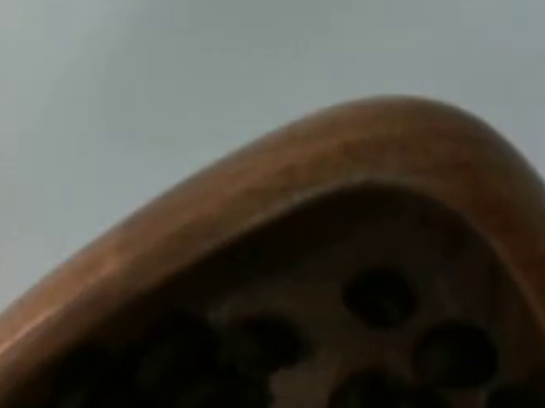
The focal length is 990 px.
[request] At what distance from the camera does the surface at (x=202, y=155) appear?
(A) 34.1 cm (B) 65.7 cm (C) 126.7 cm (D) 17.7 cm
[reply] A
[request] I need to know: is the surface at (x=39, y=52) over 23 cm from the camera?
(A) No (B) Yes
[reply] B
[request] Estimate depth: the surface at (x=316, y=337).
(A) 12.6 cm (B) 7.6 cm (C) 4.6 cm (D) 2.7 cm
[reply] A
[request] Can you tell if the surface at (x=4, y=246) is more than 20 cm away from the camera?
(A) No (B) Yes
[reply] B
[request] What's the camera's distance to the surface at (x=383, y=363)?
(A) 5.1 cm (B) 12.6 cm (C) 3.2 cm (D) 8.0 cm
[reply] B
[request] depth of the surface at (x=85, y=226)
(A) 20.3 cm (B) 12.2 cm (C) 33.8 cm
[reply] C
